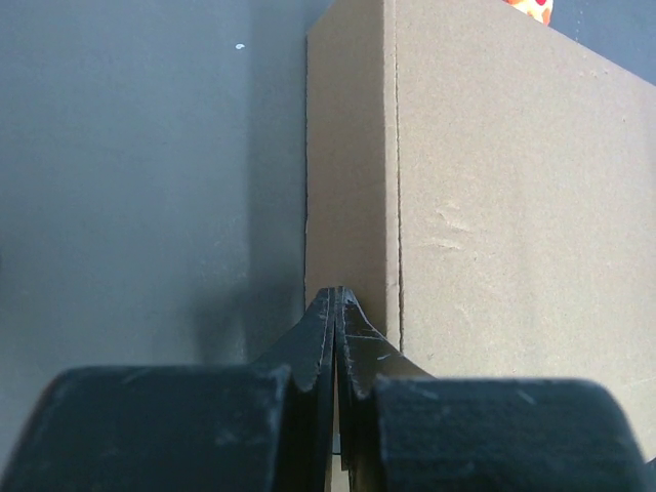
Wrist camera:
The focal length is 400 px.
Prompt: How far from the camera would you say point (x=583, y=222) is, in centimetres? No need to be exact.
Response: Around 20cm

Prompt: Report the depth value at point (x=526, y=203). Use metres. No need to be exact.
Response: Around 0.18m

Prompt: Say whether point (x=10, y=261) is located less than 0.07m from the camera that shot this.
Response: Nope

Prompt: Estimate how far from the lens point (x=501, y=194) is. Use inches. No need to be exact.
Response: Around 7in

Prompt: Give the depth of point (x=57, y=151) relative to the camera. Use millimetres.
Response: Around 139mm

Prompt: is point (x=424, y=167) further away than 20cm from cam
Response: Nope

